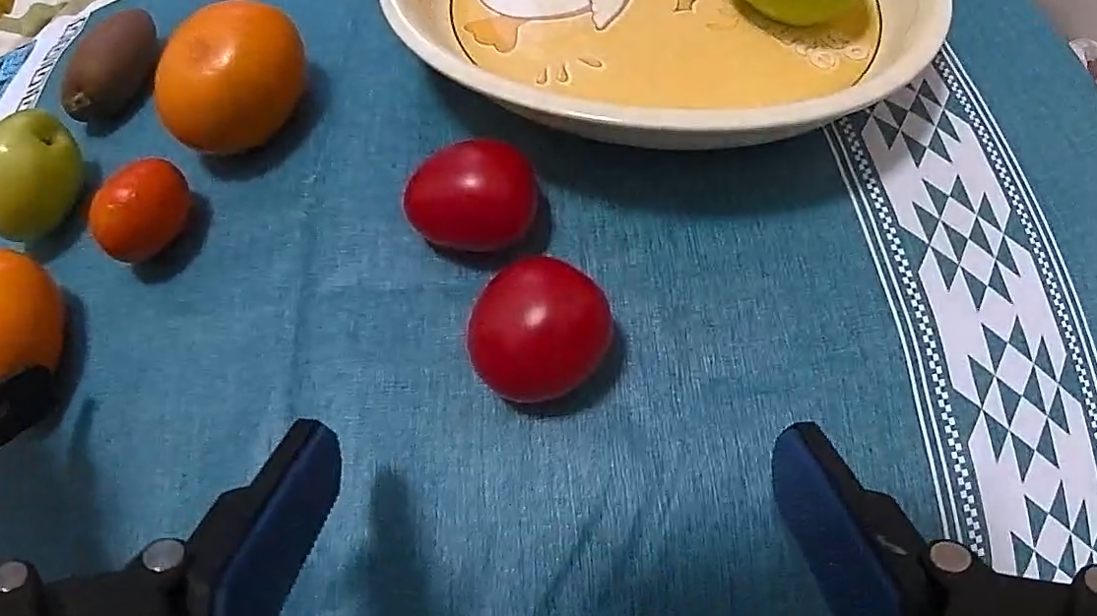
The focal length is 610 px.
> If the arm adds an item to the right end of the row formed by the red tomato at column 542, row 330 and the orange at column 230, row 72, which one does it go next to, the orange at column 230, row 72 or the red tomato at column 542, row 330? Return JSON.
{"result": "the red tomato"}
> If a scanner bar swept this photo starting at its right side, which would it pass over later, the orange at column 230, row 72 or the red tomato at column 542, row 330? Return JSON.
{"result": "the orange"}
